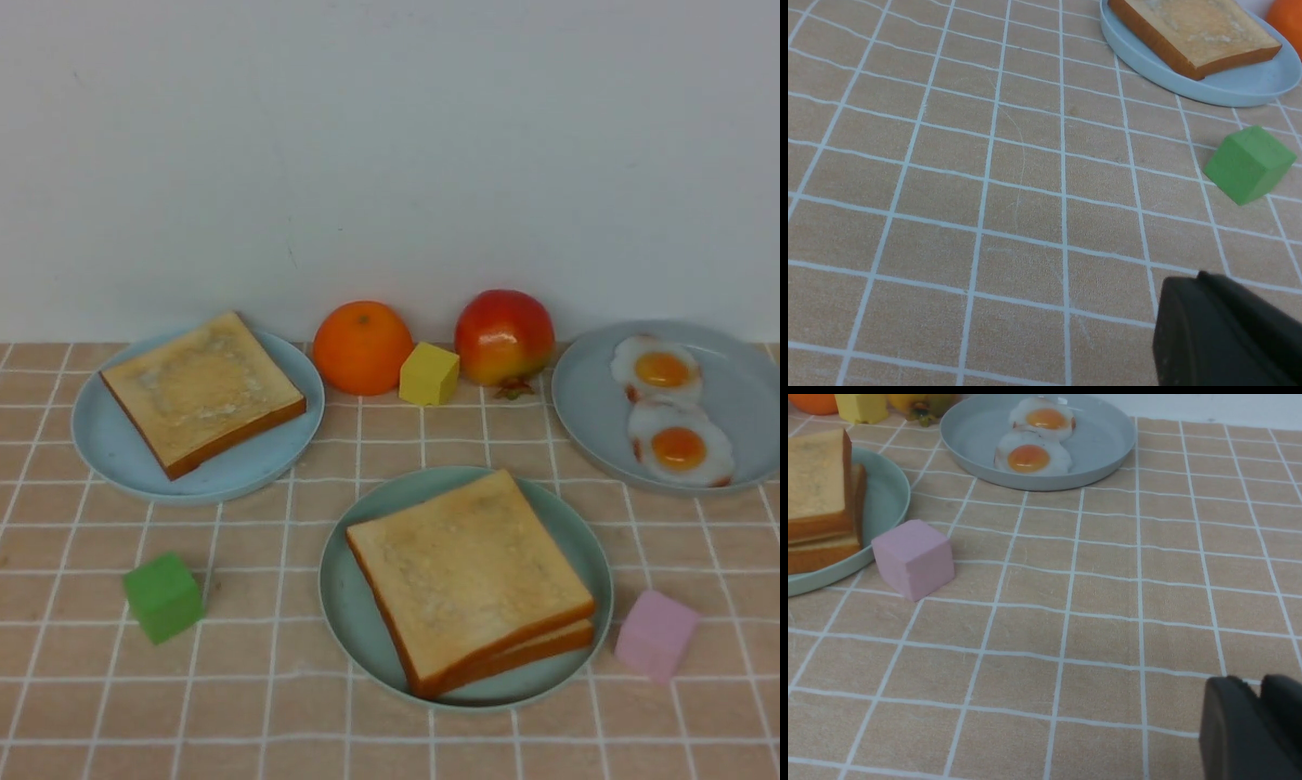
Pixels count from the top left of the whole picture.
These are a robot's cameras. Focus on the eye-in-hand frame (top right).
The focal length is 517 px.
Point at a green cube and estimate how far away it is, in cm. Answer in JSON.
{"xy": [1249, 162], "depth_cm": 32.4}
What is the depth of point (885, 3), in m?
0.423
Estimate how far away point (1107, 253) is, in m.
0.286
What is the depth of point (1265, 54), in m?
0.465
